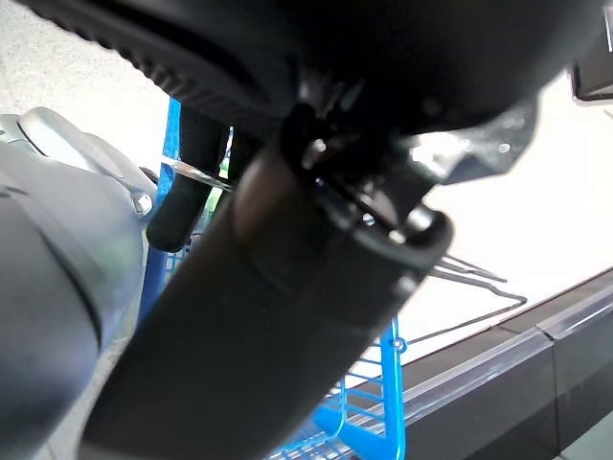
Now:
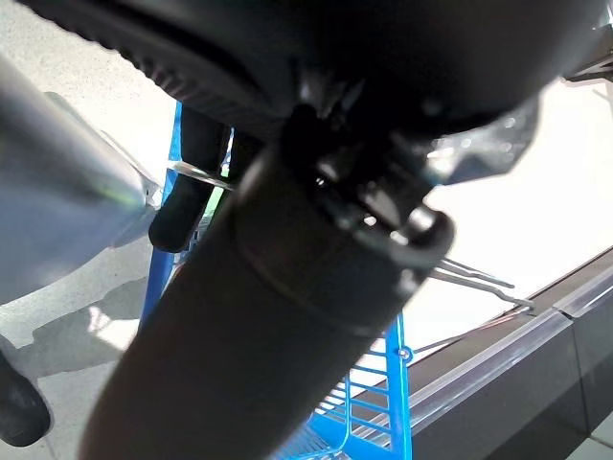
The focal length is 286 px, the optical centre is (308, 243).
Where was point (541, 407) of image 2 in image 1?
[514, 422]
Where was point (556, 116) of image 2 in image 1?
[562, 136]
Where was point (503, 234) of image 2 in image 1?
[496, 250]
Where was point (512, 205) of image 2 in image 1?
[508, 223]
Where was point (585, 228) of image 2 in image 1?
[580, 250]
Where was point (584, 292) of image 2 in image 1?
[570, 315]
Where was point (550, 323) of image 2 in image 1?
[531, 342]
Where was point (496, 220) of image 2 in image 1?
[490, 237]
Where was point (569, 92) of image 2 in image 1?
[578, 113]
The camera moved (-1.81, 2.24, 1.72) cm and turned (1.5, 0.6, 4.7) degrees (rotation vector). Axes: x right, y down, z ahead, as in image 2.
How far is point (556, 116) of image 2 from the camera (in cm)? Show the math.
In image 1: (562, 136)
Lens distortion: small
Corrected for the turn = (562, 136) rotated by (-1.5, -0.6, -4.7) degrees = (545, 126)
Shift in x = 545 − 556 = -11 px
Pixels from centre = 545 − 308 = 237 px
Depth = (focal length × move right − pixels from centre × move ahead) / shift = (286 × (-1.81) − 237 × 1.72) / (-11) = (-517.66 − 407.64) / (-11) = -925.3 / (-11) = 84.1 cm
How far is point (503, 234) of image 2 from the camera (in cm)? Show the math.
In image 1: (496, 250)
Lens distortion: small
Corrected for the turn = (496, 250) rotated by (-1.5, -0.6, -4.7) degrees = (492, 242)
Shift in x = 492 − 503 = -11 px
Pixels from centre = 492 − 308 = 184 px
Depth = (focal length × move right − pixels from centre × move ahead) / shift = (286 × (-1.81) − 184 × 1.72) / (-11) = (-517.66 − 316.48) / (-11) = -834.14 / (-11) = 75.8 cm
